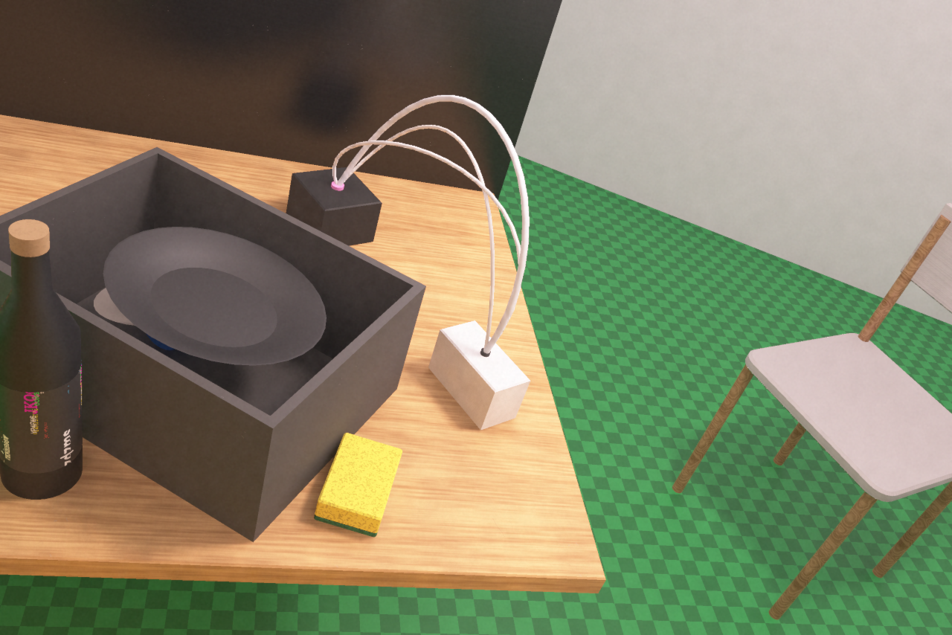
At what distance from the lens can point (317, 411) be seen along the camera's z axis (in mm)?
891

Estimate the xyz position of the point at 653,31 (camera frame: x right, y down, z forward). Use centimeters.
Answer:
(63.1, -101.7, 311.1)

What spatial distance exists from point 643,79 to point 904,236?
1125mm

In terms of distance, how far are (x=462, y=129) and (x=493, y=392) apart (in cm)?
60.7

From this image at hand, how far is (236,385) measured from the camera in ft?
3.479

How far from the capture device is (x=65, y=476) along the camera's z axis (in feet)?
2.868

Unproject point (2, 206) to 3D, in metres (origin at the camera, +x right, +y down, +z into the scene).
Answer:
(-0.656, -0.154, 1.212)

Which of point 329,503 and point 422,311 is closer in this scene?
point 329,503

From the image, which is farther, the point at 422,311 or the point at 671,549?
the point at 671,549

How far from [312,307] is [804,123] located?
8.518ft

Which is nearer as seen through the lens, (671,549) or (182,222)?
(182,222)

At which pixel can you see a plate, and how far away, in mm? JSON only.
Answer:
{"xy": [214, 296], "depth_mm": 990}

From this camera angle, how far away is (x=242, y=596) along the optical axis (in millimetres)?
1703

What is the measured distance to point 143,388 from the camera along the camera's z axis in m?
0.856

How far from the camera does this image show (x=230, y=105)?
142.8 centimetres

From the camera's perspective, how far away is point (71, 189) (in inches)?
39.29

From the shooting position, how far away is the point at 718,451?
2.414m

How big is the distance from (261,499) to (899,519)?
2.087m
